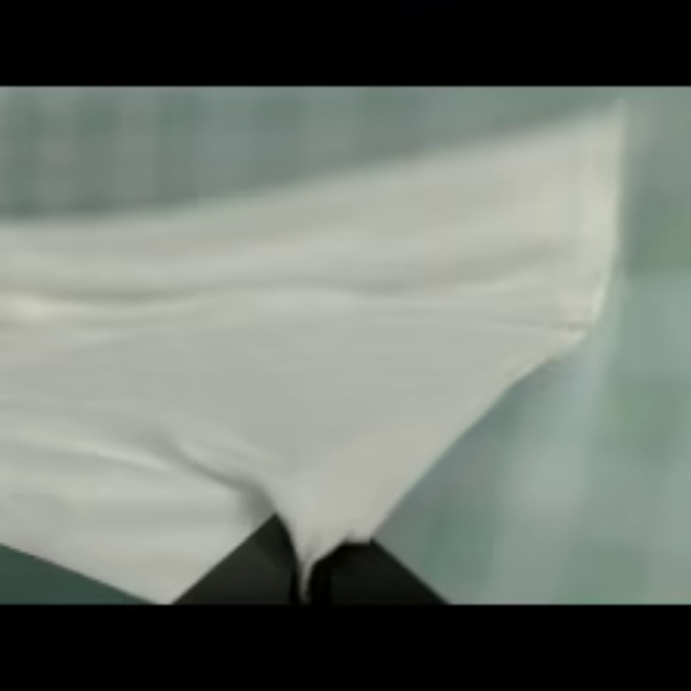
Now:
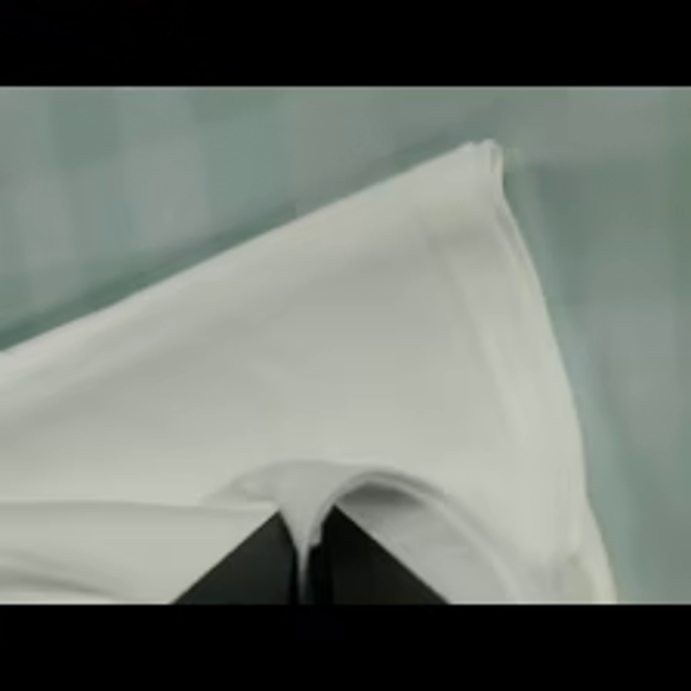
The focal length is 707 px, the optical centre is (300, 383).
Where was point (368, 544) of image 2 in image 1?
on the gripper
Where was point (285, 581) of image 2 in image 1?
on the gripper
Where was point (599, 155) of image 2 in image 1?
out of view
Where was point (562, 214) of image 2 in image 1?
out of view
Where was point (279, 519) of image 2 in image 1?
on the gripper
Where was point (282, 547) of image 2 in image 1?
on the gripper
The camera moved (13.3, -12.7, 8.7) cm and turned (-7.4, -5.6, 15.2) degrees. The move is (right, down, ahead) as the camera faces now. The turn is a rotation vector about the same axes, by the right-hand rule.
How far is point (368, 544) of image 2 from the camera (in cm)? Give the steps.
In image 1: it moves with the camera, so can't triangulate
Depth by eye ~ 16.2 cm
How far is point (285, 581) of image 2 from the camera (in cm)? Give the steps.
In image 1: it moves with the camera, so can't triangulate
Depth by eye ~ 15.1 cm
